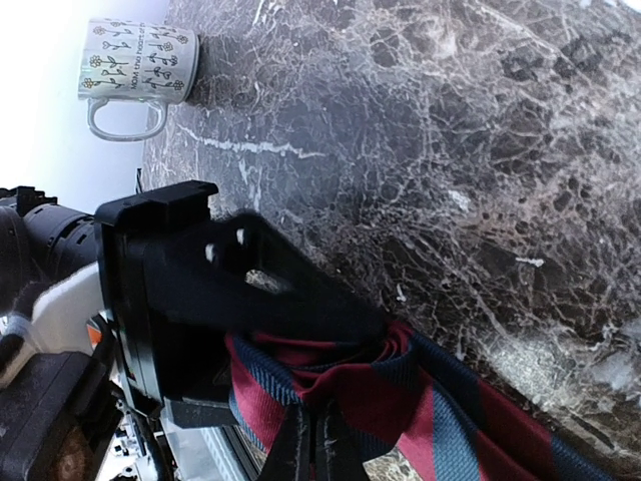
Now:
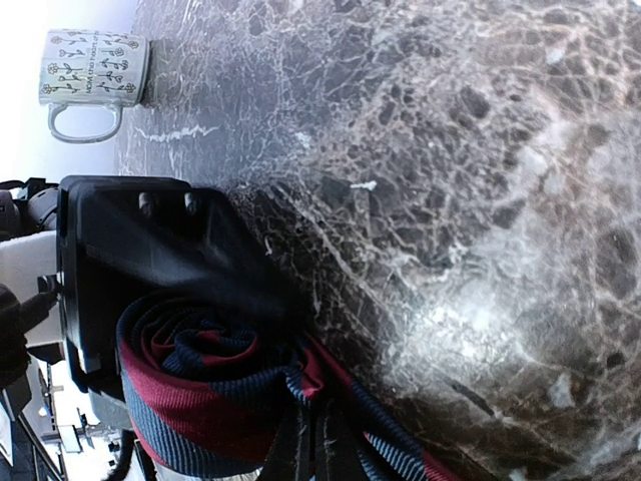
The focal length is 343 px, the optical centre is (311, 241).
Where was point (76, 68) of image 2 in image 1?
[121, 62]
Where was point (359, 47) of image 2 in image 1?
[534, 125]
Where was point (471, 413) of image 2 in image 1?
[596, 447]
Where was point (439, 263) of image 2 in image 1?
[592, 336]
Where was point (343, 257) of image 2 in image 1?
[498, 318]
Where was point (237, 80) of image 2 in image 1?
[357, 110]
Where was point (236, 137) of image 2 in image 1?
[357, 173]
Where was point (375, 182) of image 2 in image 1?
[542, 261]
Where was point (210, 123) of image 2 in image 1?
[311, 147]
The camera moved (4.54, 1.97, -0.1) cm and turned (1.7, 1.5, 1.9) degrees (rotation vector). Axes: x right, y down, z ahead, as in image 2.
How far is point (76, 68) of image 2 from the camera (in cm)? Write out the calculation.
Same point in image 1: (121, 62)
Lens distortion: too large to triangulate
Estimated depth ≈ 25.6 cm
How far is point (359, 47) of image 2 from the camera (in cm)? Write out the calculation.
Same point in image 1: (534, 125)
Lens distortion: too large to triangulate
Estimated depth ≈ 8.0 cm
